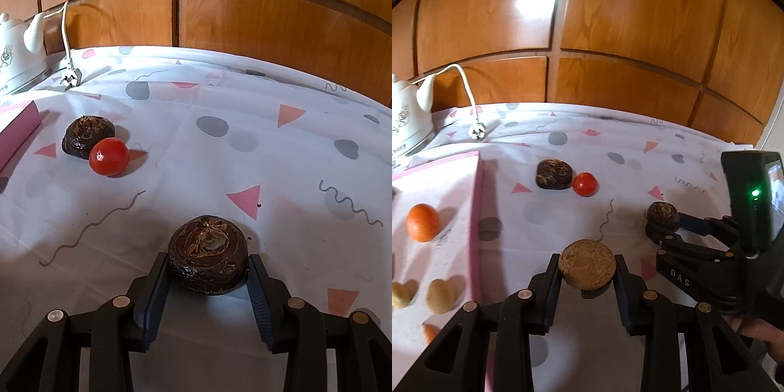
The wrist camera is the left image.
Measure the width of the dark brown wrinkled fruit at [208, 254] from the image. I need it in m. 0.040m.
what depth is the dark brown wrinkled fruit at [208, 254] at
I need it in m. 0.103m.
